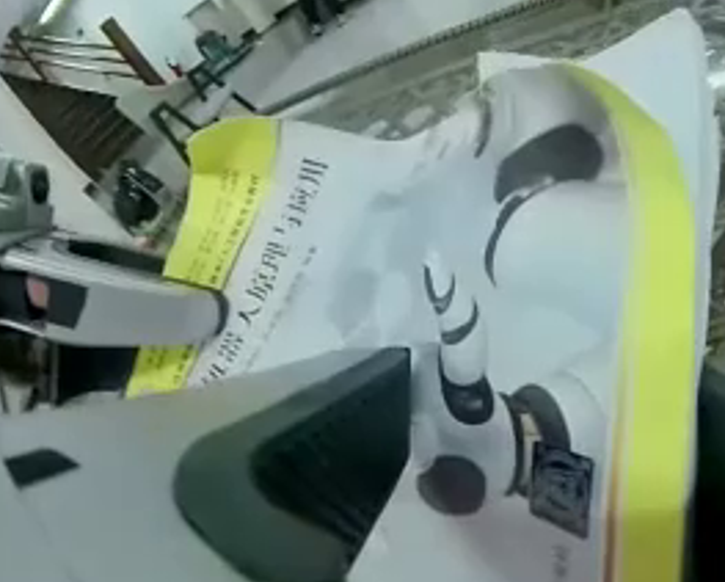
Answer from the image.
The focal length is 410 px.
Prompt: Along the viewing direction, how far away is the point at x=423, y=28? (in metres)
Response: 2.279 m

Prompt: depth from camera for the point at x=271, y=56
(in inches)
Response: 157.9 in

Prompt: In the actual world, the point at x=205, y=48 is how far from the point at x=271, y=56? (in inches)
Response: 41.8 in

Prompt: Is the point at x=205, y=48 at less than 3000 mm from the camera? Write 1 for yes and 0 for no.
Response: 0

